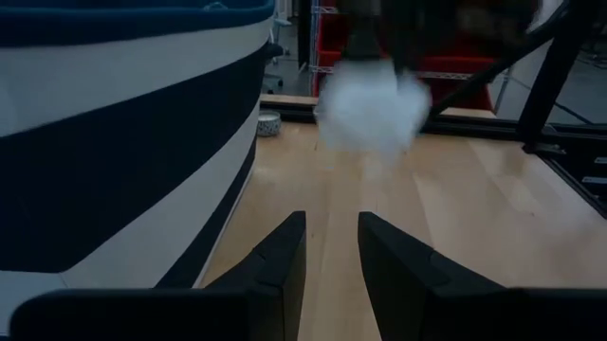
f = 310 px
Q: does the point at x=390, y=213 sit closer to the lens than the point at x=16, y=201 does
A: No.
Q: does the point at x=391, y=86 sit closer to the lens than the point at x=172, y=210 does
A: No.
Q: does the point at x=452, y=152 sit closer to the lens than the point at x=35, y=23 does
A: No.
